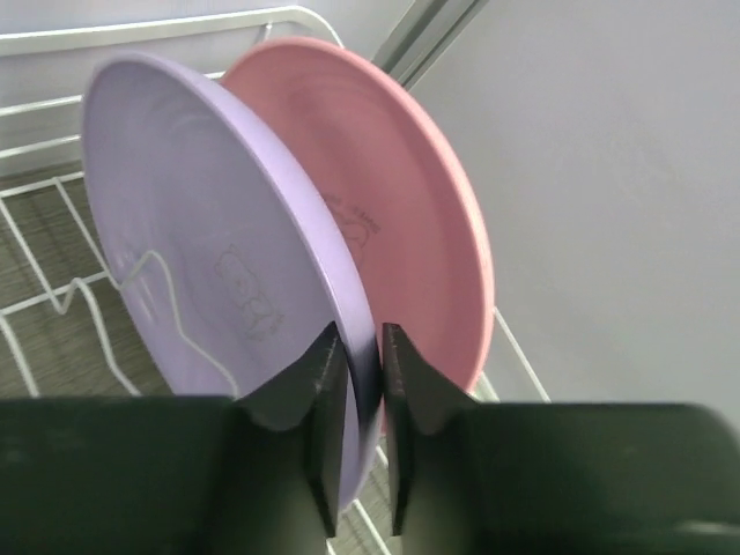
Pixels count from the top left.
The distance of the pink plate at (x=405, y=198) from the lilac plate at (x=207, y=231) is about 0.084 metres.
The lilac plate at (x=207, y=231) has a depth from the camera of 0.189 metres.
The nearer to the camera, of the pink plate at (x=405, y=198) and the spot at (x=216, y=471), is the spot at (x=216, y=471).
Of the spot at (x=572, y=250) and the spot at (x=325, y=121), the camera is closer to the spot at (x=325, y=121).
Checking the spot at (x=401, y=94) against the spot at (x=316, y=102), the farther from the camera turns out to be the spot at (x=316, y=102).
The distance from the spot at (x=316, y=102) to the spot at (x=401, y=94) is 0.053 metres.
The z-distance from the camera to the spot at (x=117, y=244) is 0.228 metres.
